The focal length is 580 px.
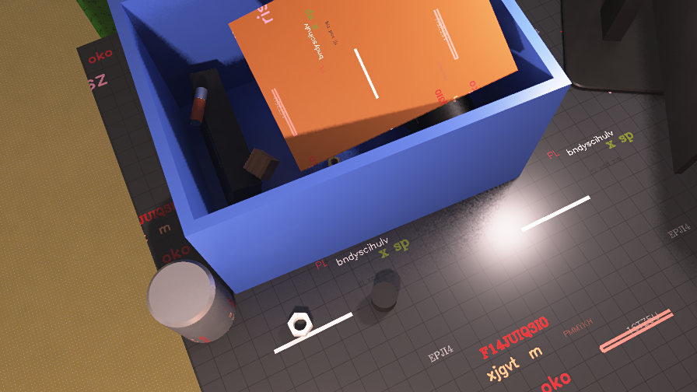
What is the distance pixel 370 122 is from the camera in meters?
0.602

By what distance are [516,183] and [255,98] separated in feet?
1.252

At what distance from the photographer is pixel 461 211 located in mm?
763

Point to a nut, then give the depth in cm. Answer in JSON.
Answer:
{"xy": [297, 317], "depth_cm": 70.4}

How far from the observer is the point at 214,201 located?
77.7 cm

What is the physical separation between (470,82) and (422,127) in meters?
0.124

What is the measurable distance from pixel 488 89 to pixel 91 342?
3.695 feet

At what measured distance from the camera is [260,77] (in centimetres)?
59.8

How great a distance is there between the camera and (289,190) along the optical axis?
542mm

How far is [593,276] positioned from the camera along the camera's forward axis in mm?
724

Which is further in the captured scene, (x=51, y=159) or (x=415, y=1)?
(x=51, y=159)

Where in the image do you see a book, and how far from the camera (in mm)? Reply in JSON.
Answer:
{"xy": [366, 64], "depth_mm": 591}

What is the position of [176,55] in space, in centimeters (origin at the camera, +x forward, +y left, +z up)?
(74.1, 21.7, 17.8)

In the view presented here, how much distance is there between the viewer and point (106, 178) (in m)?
1.552

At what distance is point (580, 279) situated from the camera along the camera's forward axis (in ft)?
2.373

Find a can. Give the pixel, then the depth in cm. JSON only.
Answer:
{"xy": [190, 301], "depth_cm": 61.6}

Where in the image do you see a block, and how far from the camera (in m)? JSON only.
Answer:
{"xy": [261, 164], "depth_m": 0.665}

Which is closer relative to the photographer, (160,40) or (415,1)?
(415,1)

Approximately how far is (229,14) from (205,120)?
0.435 ft

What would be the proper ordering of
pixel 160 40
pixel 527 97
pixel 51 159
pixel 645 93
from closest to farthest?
1. pixel 527 97
2. pixel 160 40
3. pixel 645 93
4. pixel 51 159

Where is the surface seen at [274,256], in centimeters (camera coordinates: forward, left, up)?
(66.6, 8.5, -6.9)
